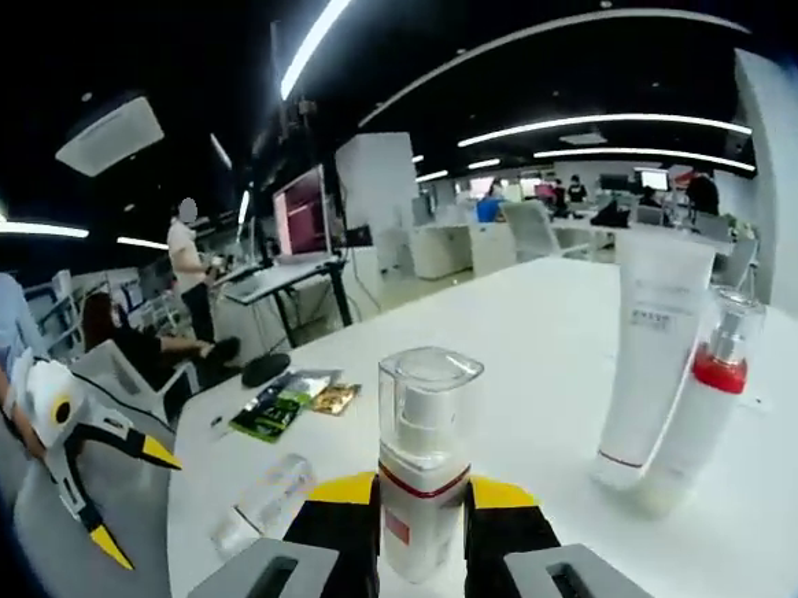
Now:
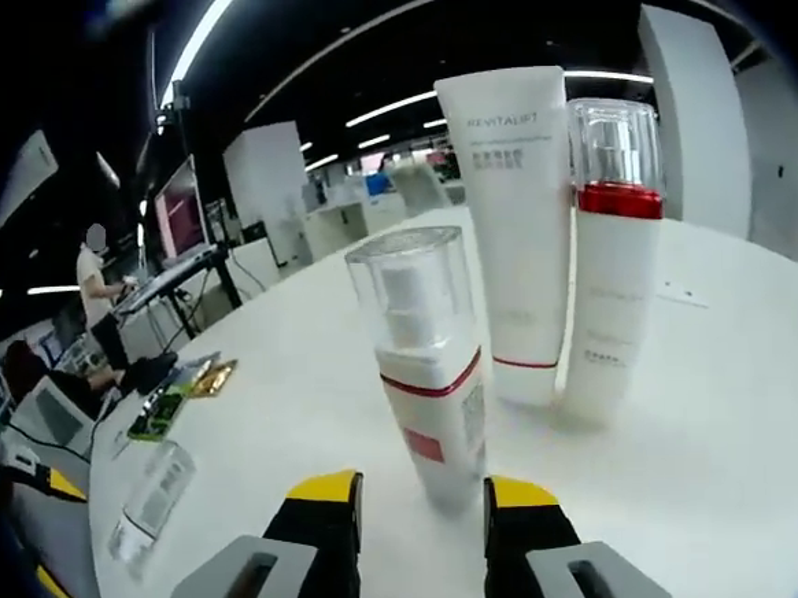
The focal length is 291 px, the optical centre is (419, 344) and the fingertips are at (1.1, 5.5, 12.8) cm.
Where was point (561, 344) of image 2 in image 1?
[649, 453]
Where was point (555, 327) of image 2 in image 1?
[649, 441]
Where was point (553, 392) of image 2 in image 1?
[633, 483]
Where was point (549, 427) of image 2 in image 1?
[623, 508]
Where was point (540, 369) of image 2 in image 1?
[629, 467]
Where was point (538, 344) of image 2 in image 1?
[633, 450]
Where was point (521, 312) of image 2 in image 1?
[629, 428]
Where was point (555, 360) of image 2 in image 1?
[642, 462]
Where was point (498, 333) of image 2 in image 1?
[609, 437]
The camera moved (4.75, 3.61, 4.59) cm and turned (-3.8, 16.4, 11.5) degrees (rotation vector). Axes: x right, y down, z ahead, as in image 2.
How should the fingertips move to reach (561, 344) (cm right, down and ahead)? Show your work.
Match in image 1: (649, 453)
Lens distortion: too large to triangulate
Depth ~ 14.5 cm
Right of the camera ~ 7.7 cm
Down from the camera ~ 0.0 cm
From the fingertips = (right, down, depth) - fingertips = (7.7, 0.0, 14.5) - (1.1, 5.5, 12.8) = (6.6, -5.5, 1.7) cm
If I closed now, would that point be between the fingertips? no
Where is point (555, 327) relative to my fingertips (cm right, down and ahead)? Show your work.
Match in image 1: (649, 441)
Lens distortion: too large to triangulate
Depth ~ 13.7 cm
Right of the camera ~ 7.0 cm
Down from the camera ~ -0.9 cm
From the fingertips = (right, down, depth) - fingertips = (7.0, -0.9, 13.7) - (1.1, 5.5, 12.8) = (5.9, -6.4, 0.9) cm
If I closed now, would that point be between the fingertips? no
